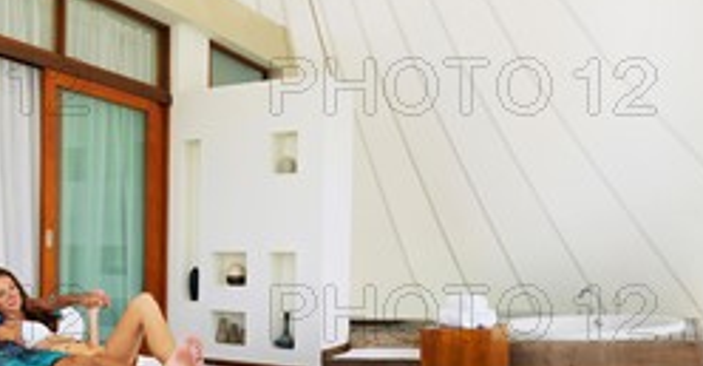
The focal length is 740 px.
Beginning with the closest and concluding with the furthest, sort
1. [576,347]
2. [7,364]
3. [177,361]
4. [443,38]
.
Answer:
[177,361] → [7,364] → [576,347] → [443,38]

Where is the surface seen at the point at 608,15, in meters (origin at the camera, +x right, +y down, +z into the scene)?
(1.78, -1.17, 4.99)

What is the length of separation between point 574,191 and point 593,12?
5.08 ft

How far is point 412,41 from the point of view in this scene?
5.84 metres

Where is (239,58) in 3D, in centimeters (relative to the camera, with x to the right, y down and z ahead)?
(-76, -92, 618)

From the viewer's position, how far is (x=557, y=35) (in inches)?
207

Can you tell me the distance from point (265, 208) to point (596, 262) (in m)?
2.96

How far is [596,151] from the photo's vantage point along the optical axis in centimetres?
564

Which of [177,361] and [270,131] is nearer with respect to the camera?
[177,361]

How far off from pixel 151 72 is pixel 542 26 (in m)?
2.63

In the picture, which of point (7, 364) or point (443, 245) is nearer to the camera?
point (7, 364)

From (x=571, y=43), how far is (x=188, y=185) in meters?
2.82

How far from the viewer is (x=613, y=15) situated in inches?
196

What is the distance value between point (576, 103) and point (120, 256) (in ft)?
10.8

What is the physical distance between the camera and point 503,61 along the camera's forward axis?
5575 mm

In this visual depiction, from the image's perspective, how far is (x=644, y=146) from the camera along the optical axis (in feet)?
17.8

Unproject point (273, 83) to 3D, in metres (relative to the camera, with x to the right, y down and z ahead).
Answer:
(-0.43, -0.61, 5.07)

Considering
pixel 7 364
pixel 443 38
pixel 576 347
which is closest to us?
pixel 7 364

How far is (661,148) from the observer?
5.37 meters

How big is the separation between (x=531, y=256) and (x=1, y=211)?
392cm

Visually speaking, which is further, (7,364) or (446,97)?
(446,97)

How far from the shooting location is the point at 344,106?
502 centimetres

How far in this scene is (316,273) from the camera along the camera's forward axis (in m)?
4.77
